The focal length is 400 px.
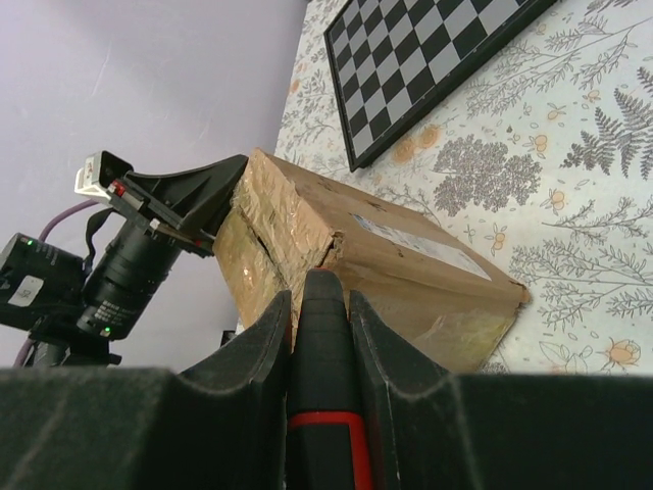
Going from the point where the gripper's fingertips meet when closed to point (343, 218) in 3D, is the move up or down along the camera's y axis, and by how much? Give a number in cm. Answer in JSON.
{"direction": "up", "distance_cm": 3.9}

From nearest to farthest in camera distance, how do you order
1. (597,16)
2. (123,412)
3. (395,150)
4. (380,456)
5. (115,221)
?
(123,412), (380,456), (597,16), (395,150), (115,221)

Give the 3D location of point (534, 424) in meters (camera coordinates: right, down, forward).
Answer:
(0.016, 0.014, 0.031)

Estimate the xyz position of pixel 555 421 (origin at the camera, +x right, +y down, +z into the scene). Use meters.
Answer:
(0.018, 0.013, 0.031)

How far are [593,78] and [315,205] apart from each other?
27.5 centimetres

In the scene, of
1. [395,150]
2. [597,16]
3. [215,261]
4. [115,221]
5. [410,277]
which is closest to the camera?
[410,277]

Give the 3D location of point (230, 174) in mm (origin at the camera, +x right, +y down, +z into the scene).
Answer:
(-84, -66, 350)

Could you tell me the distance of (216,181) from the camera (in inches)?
13.85

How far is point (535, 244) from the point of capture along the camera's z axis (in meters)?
0.352

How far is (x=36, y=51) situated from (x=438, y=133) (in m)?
0.628

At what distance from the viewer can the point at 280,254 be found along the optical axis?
264 mm

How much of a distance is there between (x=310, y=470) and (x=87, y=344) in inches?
14.24

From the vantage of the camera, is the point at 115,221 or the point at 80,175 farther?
the point at 115,221

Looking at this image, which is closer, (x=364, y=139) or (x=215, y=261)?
(x=364, y=139)

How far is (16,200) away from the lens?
61.9 centimetres

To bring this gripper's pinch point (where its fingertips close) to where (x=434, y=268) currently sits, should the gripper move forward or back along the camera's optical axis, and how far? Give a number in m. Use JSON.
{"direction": "forward", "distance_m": 0.116}

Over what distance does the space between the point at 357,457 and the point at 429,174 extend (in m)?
0.426

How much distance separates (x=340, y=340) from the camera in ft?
0.359

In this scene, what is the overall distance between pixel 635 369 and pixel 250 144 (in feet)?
2.415

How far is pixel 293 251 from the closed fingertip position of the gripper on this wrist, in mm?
106

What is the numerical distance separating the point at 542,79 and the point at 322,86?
0.419 m

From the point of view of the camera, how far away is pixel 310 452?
0.261 ft

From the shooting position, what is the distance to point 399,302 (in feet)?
0.839

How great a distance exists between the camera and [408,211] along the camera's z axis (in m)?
0.418

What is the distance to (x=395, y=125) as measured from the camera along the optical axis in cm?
50.1

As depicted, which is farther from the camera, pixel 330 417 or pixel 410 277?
pixel 410 277

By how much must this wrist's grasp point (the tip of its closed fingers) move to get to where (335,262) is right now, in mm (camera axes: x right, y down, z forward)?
(6, -12, 71)
